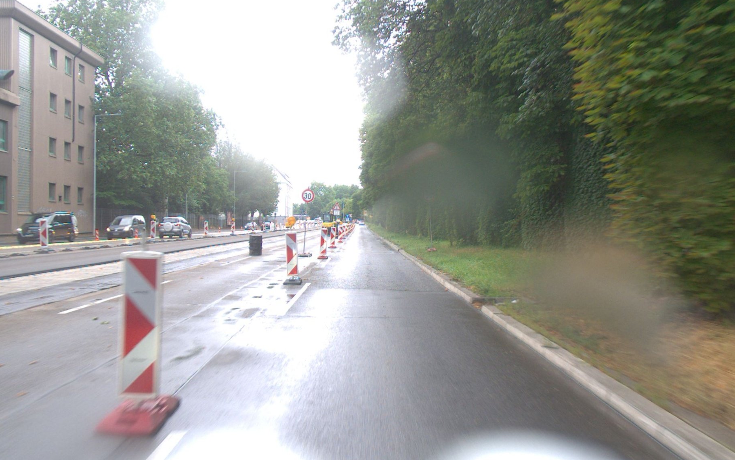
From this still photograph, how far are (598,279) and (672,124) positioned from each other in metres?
6.95

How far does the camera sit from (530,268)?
650 inches

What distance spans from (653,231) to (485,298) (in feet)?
18.4

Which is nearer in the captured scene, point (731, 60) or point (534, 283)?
point (731, 60)

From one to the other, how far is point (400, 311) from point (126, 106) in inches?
2351

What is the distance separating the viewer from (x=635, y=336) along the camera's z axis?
301 inches

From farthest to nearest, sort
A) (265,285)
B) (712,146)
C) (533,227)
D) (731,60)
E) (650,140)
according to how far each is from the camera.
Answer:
(533,227) > (265,285) > (650,140) > (712,146) > (731,60)

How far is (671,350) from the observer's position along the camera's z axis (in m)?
6.82

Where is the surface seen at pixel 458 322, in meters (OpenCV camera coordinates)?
(1.43, 1.39, 10.24)

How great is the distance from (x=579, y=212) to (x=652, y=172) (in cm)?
1194

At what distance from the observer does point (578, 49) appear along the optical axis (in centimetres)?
789

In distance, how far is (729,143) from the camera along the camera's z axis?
727cm

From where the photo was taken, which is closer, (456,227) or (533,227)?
(533,227)

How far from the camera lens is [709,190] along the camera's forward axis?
709 centimetres

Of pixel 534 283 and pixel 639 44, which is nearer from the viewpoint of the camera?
pixel 639 44

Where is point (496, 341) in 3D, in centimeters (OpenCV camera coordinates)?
(171, 140, 858)

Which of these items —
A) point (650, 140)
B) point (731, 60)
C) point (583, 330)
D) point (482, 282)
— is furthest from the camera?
point (482, 282)

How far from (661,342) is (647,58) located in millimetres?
2987

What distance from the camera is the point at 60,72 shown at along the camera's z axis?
57.0 meters

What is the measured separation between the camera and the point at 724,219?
688 centimetres

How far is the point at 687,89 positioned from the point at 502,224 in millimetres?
21623

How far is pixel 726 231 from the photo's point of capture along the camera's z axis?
7.08 meters

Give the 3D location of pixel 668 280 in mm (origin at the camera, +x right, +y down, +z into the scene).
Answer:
(3460, 552, 7432)
